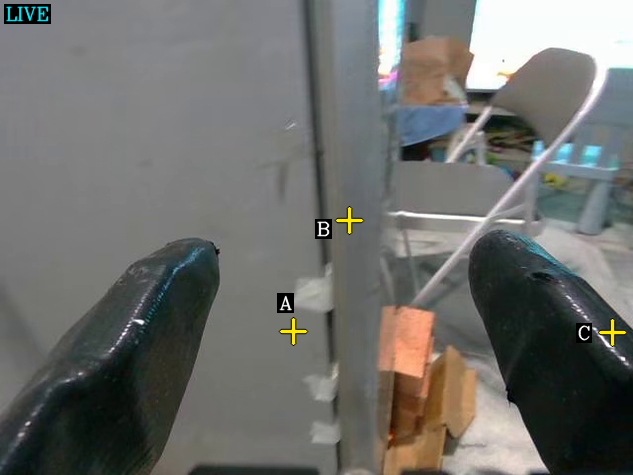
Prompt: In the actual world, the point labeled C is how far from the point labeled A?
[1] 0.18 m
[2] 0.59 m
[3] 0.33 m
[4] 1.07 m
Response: [3]

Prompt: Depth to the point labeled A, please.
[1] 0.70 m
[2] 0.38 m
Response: [2]

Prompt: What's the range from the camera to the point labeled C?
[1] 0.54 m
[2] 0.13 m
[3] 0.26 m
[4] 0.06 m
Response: [4]

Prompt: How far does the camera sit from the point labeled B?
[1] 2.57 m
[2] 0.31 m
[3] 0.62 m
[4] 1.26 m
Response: [2]

